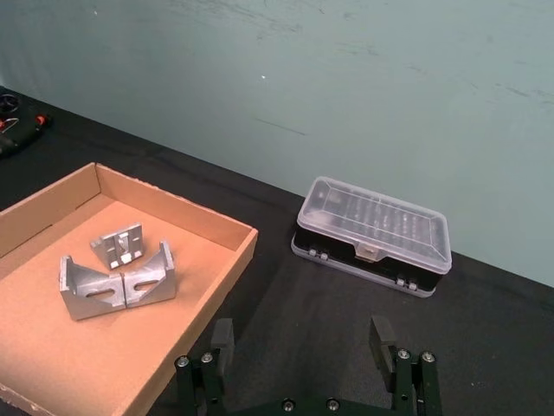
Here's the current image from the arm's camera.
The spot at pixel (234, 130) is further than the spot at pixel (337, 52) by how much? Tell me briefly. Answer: I'd say 167 mm.
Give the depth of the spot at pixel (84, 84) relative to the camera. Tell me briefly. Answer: 848 mm, roughly.
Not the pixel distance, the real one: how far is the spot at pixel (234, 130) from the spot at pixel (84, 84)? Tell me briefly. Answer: I'd say 424 mm.
